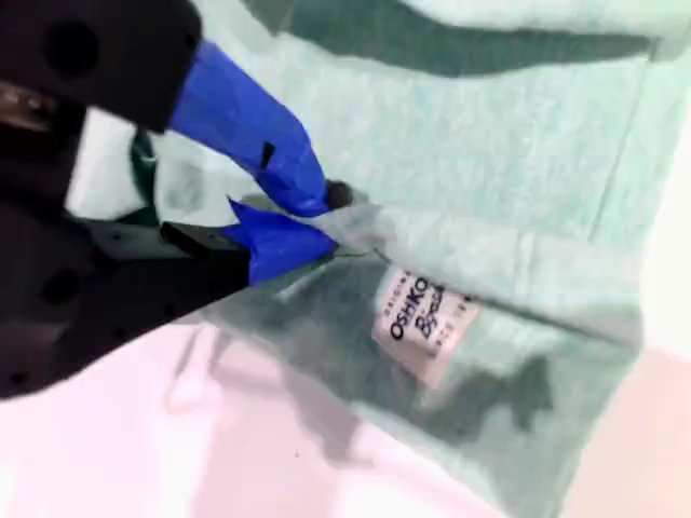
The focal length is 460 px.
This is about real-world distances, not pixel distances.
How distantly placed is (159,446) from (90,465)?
0.044m

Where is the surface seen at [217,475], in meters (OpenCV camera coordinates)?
(-0.048, 0.079, 0.150)

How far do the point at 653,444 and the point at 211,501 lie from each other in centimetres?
13.0

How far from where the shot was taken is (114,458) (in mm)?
173

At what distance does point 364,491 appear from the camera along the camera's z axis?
122 mm

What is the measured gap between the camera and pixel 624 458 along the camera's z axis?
0.092m

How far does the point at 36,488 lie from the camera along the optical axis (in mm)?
202

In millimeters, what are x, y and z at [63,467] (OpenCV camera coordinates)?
(-122, 96, 191)

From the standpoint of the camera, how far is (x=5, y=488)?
214 mm

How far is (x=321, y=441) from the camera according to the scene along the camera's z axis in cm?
12.9

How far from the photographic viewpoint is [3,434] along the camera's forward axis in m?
0.209

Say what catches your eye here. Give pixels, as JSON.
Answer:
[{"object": "white label", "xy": [427, 318]}]

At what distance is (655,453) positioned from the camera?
0.089 meters
